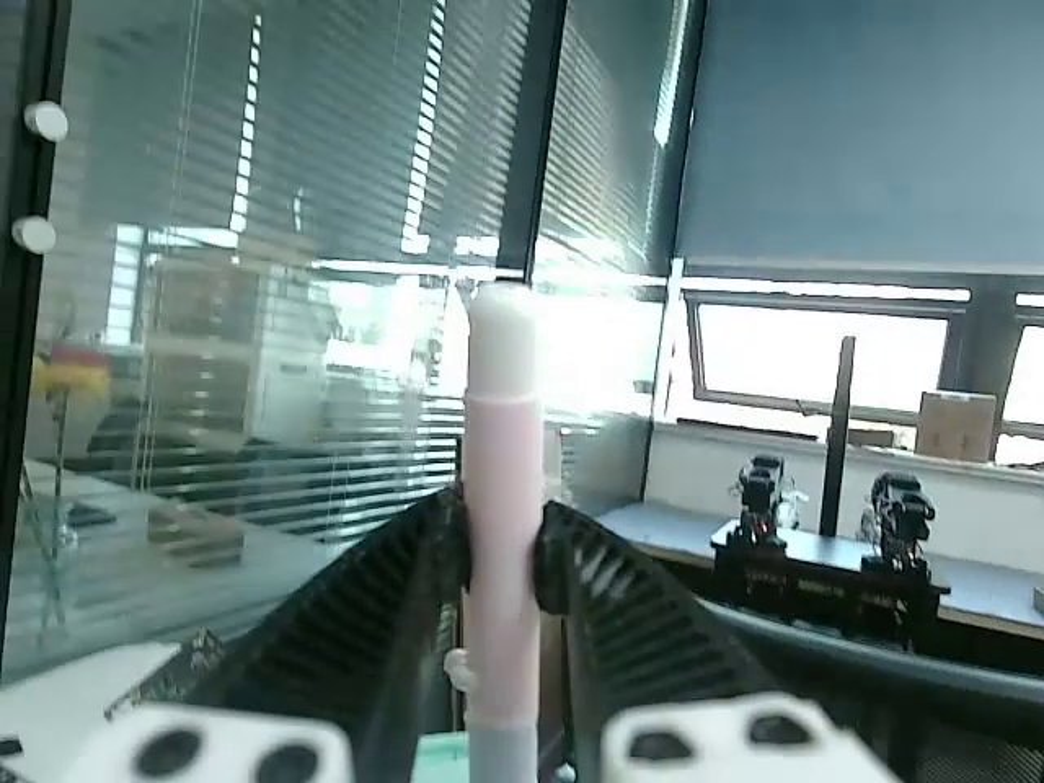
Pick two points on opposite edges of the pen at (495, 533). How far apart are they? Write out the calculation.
True span ≈ 1.2 cm
Edge pixels: (468, 533), (537, 533)
Apparent span = 537 - 468 = 69 px
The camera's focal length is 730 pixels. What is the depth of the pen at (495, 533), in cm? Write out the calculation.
Distance from the camera = focal length × true span / apparent span = 730 × 1.2 / 69 = 12.7 cm
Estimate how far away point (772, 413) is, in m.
1.979
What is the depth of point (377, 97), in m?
1.020
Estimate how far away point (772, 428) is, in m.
1.979
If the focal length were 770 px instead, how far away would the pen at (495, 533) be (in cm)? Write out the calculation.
Distance from the camera = focal length × true span / apparent span = 770 × 1.2 / 69 = 13.4 cm
